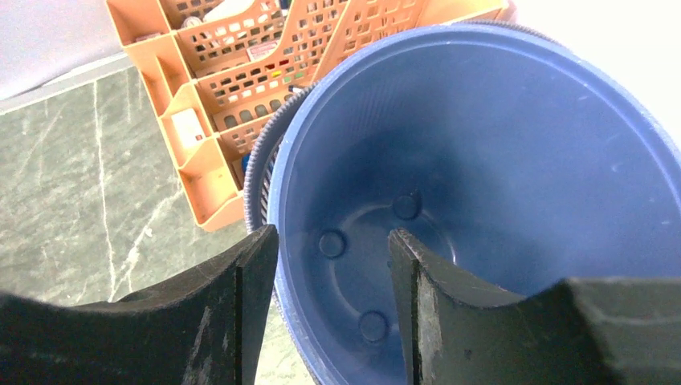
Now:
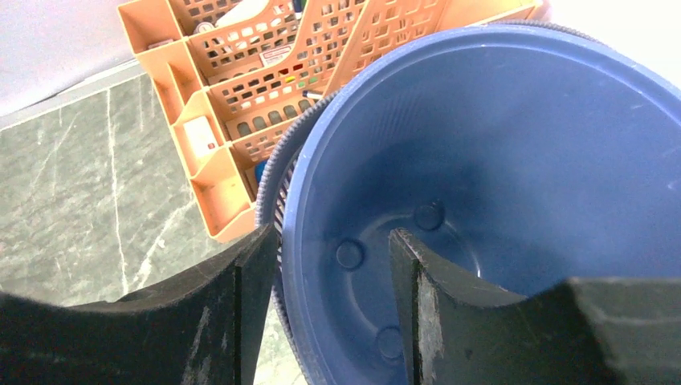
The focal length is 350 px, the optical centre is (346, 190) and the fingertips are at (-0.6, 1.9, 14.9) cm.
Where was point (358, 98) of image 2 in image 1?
[337, 88]
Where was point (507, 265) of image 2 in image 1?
[481, 254]
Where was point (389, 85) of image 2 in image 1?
[367, 77]
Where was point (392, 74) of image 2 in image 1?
[369, 66]
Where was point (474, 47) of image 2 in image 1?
[441, 44]
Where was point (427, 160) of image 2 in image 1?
[403, 151]
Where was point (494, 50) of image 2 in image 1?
[459, 47]
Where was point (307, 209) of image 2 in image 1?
[290, 200]
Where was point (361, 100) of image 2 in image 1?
[340, 90]
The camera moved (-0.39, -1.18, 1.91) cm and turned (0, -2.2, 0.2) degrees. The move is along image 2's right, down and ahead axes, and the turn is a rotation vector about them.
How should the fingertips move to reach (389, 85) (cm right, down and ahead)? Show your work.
In image 1: (367, 77)
Lens distortion: small
With the camera's turn undone = (367, 77) rotated by (0, 2.2, -0.2) degrees = (380, 77)
Disparity in x = 380 - 389 = -9 px, too small to triangulate
Estimated depth ~ 18.6 cm
Right of the camera = (x - centre x) * depth / focal length = (389 - 346) * 18.6 / 350 = 2.3 cm
Down from the camera = (y - centre y) * depth / focal length = (85 - 190) * 18.6 / 350 = -5.6 cm
From the fingertips = (right, down, depth) - fingertips = (2.3, -5.6, 18.6) - (-0.6, 1.9, 14.9) = (2.9, -7.5, 3.7) cm
Between the fingers? no
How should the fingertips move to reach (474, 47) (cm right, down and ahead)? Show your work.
In image 1: (441, 44)
Lens distortion: small
With the camera's turn undone = (441, 44) rotated by (0, 2.2, -0.2) degrees = (455, 42)
Disparity in x = 455 - 474 = -19 px
Pixels from centre = 455 - 346 = 109 px
Depth = (focal length * move right - pixels from centre * move ahead) / disparity = (350 * (-0.39) - 109 * 1.91) / (-19) = (-136.5 - 208.19) / (-19) = -344.69 / (-19) = 18.1 cm
Right of the camera = (x - centre x) * depth / focal length = (474 - 346) * 18.1 / 350 = 6.6 cm
Down from the camera = (y - centre y) * depth / focal length = (47 - 190) * 18.1 / 350 = -7.4 cm
From the fingertips = (right, down, depth) - fingertips = (6.6, -7.4, 18.1) - (-0.6, 1.9, 14.9) = (7.2, -9.3, 3.2) cm
Between the fingers? no
